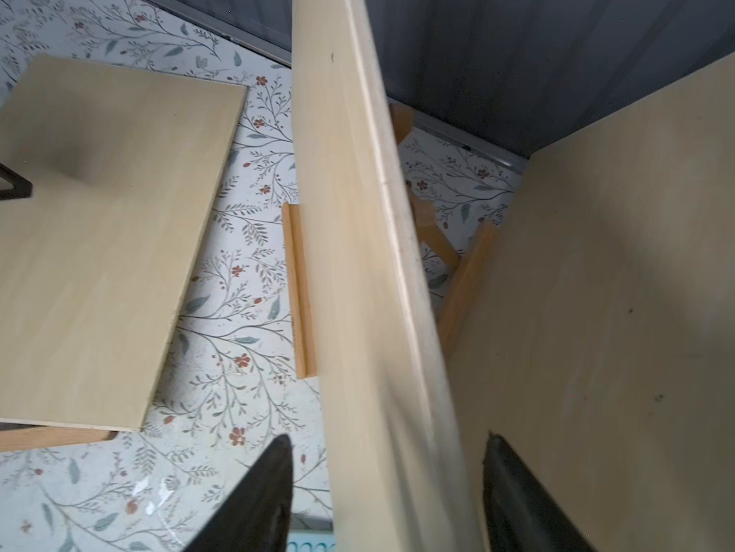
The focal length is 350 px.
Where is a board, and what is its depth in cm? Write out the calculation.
Location: (54, 276)
Endpoints: (2, 420), (111, 66)
Span in pixels = sqrt((111 - 2)**2 + (420 - 66)**2) = 370 px
True span ~ 43.7 cm
Distance = focal length * true span / span in pixels = 350 * 43.7 / 370 = 41.3 cm
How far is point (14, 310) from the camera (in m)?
0.37
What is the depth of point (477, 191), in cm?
50.0
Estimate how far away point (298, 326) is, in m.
0.37
